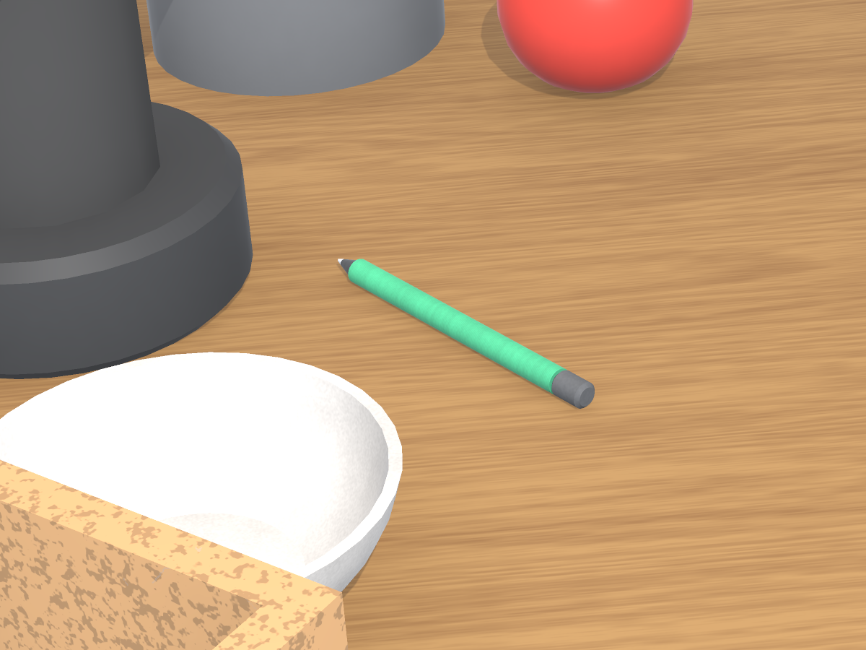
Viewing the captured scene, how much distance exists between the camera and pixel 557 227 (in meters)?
0.62

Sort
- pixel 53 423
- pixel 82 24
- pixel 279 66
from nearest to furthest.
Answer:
pixel 53 423
pixel 82 24
pixel 279 66

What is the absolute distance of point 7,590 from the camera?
40.1 cm

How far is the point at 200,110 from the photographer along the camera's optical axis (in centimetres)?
70.3

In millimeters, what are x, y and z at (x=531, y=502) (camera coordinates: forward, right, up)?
(505, 23, -42)

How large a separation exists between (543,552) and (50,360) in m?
0.15

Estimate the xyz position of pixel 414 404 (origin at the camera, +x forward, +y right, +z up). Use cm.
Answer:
(54.4, -0.5, -2.0)

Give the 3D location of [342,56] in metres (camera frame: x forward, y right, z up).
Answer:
(0.704, -0.030, 0.088)

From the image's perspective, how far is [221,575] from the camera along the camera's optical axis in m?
0.36

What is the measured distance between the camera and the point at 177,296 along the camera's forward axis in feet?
1.86

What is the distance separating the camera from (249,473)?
50.4cm

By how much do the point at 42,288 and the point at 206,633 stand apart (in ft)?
0.65

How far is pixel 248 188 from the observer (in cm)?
65.2

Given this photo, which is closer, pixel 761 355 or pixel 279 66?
pixel 761 355

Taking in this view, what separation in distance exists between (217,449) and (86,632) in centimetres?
11.9

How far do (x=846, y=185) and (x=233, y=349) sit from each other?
0.622 feet

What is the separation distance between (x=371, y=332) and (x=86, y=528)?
0.670 ft

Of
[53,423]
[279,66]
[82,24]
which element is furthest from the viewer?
[279,66]

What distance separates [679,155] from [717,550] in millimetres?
197

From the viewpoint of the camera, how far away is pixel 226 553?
37.0cm

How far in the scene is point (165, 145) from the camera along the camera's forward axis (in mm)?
601

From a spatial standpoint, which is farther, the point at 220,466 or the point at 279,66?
the point at 279,66
